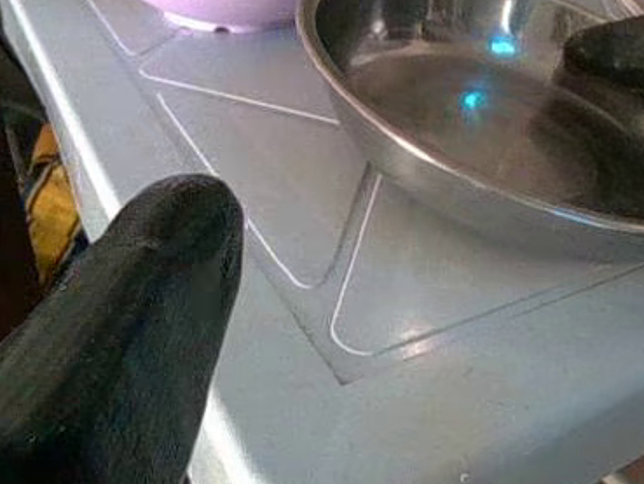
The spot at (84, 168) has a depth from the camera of 24.4 cm.
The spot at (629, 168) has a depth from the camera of 24.0 cm.
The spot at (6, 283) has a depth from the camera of 57.9 cm.
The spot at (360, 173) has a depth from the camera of 22.9 cm.
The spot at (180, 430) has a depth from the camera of 8.3 cm.
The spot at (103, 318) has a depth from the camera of 6.9 cm.
